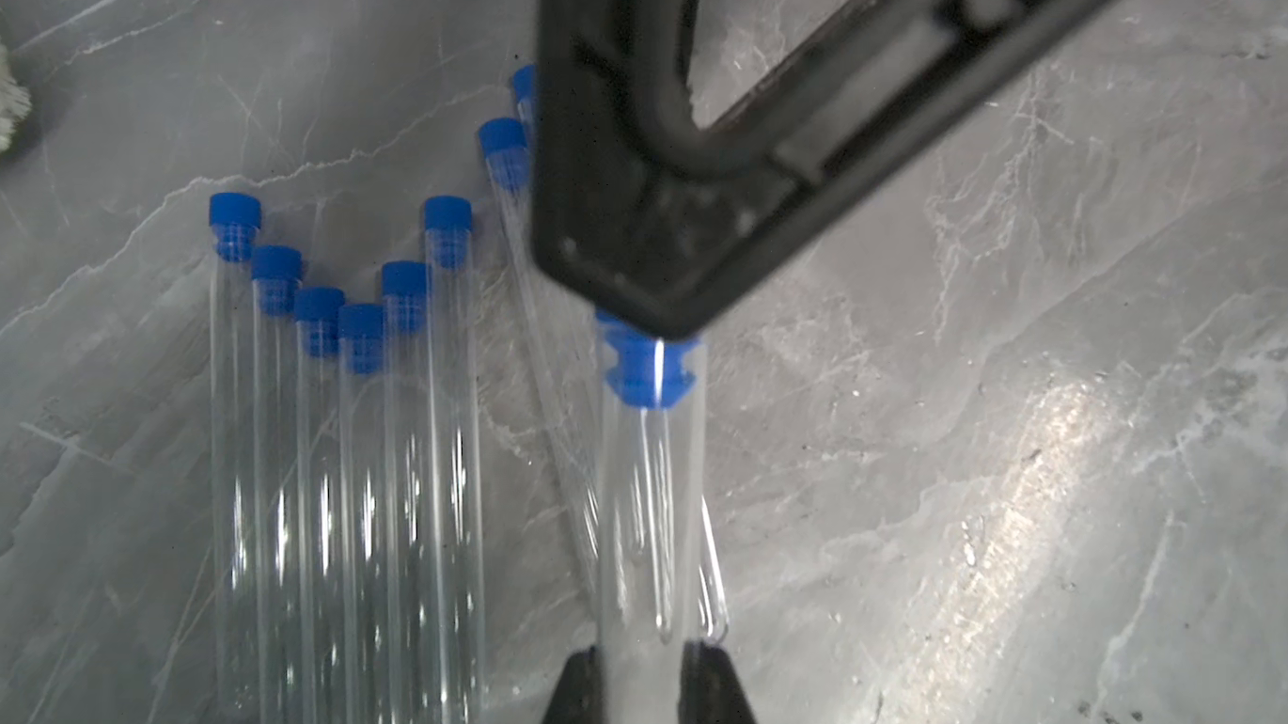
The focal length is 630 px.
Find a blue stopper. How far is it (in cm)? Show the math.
Location: (360, 318)
Endpoints: (361, 304), (361, 374)
Apparent span = 374 - 304 = 70 px
Actual span ≈ 2.2 cm
Distance from the camera = focal length * actual span / apparent span = 630 * 2.2 / 70 = 19.8 cm
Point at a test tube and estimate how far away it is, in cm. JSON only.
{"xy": [234, 212], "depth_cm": 22.0}
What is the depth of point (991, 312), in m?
0.20
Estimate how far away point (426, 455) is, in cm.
20.9
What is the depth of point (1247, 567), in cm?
18.4
